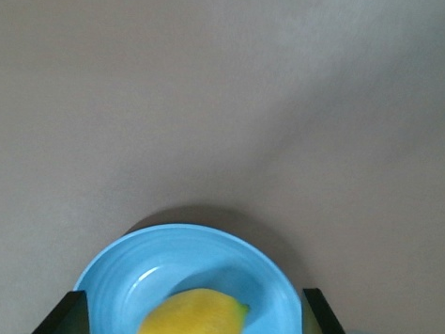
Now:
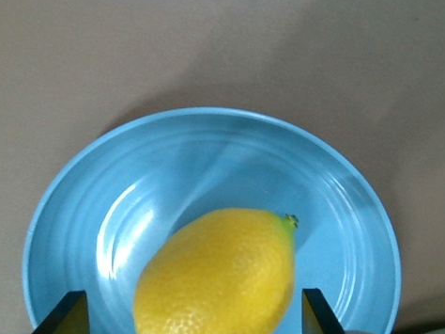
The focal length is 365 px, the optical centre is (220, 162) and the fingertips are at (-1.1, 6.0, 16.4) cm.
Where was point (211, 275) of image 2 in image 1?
[188, 331]
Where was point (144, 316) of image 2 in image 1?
out of view
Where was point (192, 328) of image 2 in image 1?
out of view
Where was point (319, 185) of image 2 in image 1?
[271, 288]
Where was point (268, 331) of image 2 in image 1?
out of view
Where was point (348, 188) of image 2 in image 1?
[288, 295]
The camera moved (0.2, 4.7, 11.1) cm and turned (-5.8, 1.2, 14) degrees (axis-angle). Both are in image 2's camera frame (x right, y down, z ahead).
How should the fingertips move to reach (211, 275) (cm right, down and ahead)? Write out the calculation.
Match in image 1: (188, 331)
Lens distortion: small, but there's too little parallax to triangulate reliably
Estimated depth ≈ 15.5 cm
Right of the camera = (x - centre x) · depth / focal length = (211 - 220) · 15.5 / 365 = -0.4 cm
Down from the camera = (y - centre y) · depth / focal length = (275 - 162) · 15.5 / 365 = 4.8 cm
Offset = (right, down, depth) - fingertips = (-0.4, 4.8, 15.5) - (-1.1, 6.0, 16.4) = (0.7, -1.2, -0.9) cm
Between the fingers? maybe
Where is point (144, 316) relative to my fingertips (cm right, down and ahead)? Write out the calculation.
Match in image 1: out of view, so can't triangulate
Estimated depth ≈ 16.1 cm
Right of the camera = (x - centre x) · depth / focal length = (144 - 220) · 16.1 / 365 = -3.4 cm
Down from the camera = (y - centre y) · depth / focal length = (316 - 162) · 16.1 / 365 = 6.8 cm
Offset = (right, down, depth) - fingertips = (-3.4, 6.8, 16.1) - (-1.1, 6.0, 16.4) = (-2.3, 0.8, -0.3) cm
Between the fingers? maybe
